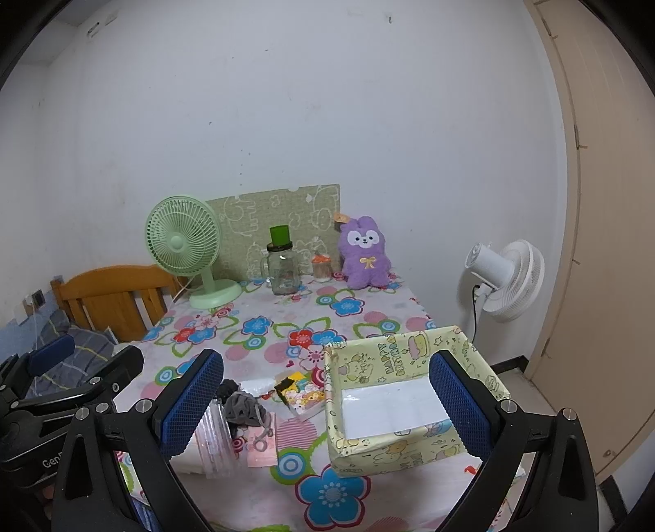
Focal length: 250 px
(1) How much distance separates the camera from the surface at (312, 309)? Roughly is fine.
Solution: 24 inches.
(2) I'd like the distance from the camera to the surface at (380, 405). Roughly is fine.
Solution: 12 inches.
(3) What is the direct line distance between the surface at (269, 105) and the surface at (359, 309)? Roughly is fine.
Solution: 25 inches.
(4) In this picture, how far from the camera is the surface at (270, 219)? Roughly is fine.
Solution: 30 inches.
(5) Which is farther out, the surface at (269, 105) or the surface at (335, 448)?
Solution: The surface at (269, 105).
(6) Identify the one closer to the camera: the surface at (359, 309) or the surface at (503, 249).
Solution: The surface at (359, 309).
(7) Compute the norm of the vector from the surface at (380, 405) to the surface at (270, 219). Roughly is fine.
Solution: 24 inches.
